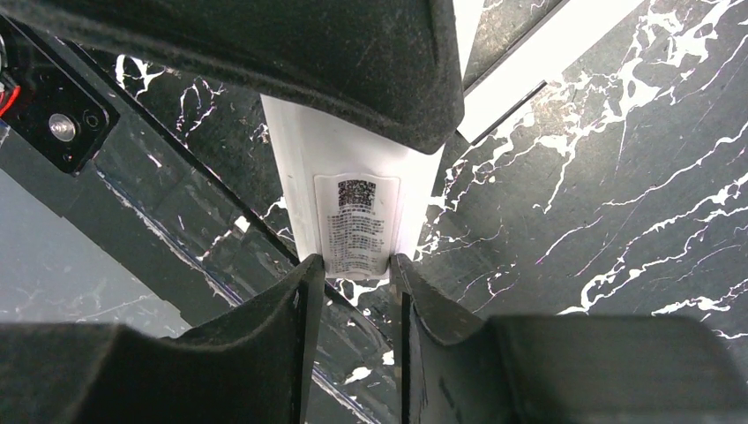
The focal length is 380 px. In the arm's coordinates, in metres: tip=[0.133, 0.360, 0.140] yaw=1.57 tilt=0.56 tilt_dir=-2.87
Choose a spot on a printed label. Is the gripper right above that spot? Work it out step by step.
Printed label: pixel (356, 196)
Spot straight below the gripper: (354, 261)
Gap right in the picture: about 0.007 m
Gap up in the picture: about 0.035 m
Picture right, in the arm's axes = (cos(yaw), sin(yaw)) = (cos(1.57), sin(1.57)) = (0.001, 1.000)
Picture up, in the arm's axes = (-sin(yaw), cos(yaw)) = (-1.000, 0.001)
Move = gap right * picture right + gap up * picture up = 0.007 * (0.001, 1.000) + 0.035 * (-1.000, 0.001) = (-0.035, 0.007) m
Target = tip + move = (0.133, 0.360) + (-0.035, 0.007) = (0.098, 0.367) m
Distance to move = sqrt((-0.035)^2 + 0.007^2) = 0.036 m
Lined up (within 0.02 m)? 0.036 >= 0.02, so no
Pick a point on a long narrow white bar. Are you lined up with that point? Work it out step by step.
Long narrow white bar: pixel (570, 31)
Spot straight below the gripper: (354, 261)
Gap right in the picture: about 0.095 m
Gap up in the picture: about 0.090 m
Picture right, in the arm's axes = (cos(yaw), sin(yaw)) = (cos(1.57), sin(1.57)) = (0.001, 1.000)
Picture up, in the arm's axes = (-sin(yaw), cos(yaw)) = (-1.000, 0.001)
Move = gap right * picture right + gap up * picture up = 0.095 * (0.001, 1.000) + 0.090 * (-1.000, 0.001) = (-0.090, 0.095) m
Target = tip + move = (0.133, 0.360) + (-0.090, 0.095) = (0.043, 0.455) m
Distance to move = sqrt((-0.090)^2 + 0.095^2) = 0.131 m
Lined up (within 0.02 m)? 0.131 >= 0.02, so no
